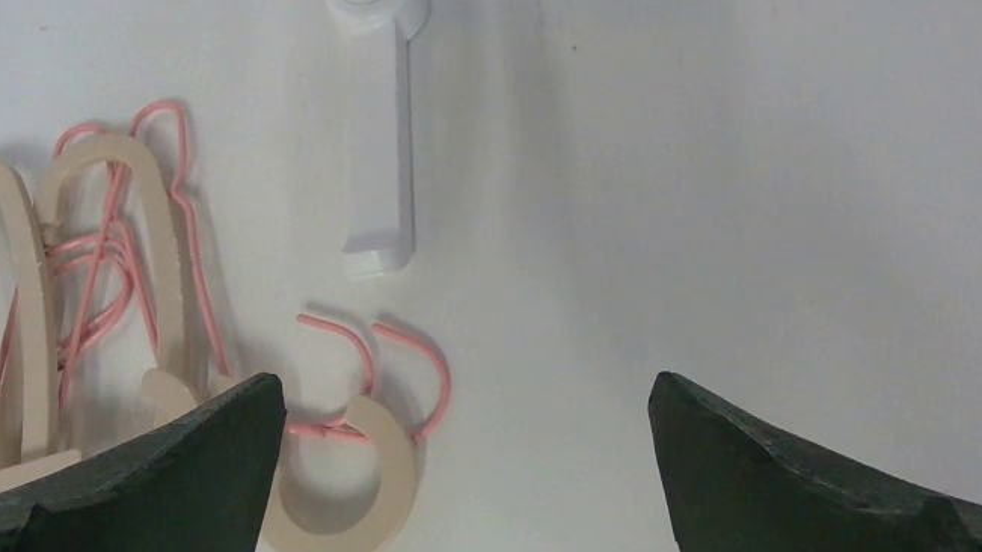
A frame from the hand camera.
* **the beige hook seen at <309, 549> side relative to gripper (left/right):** left
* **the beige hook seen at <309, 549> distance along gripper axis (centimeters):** 1.6
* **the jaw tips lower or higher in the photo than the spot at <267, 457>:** higher
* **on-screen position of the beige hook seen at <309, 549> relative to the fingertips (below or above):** below
